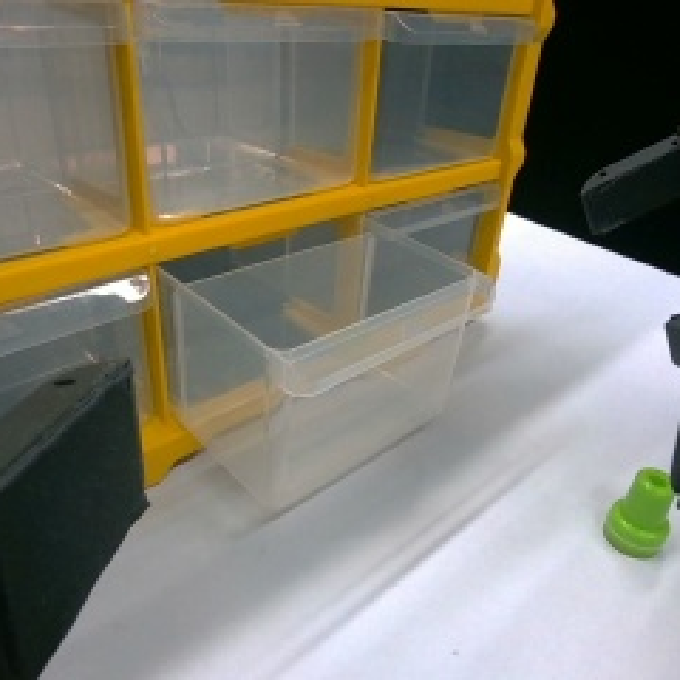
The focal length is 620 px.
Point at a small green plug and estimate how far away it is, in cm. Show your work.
Position in the image: (641, 514)
Opposite edges: (634, 557), (643, 469)
Apparent size = √((643 - 634)² + (557 - 469)²) = 88 px
Real size ≈ 4.1 cm
Distance from the camera = focal length × real size / apparent size = 620 × 4.1 / 88 = 28.9 cm
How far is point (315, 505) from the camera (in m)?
0.288
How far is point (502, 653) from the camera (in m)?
0.233
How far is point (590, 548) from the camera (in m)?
0.282
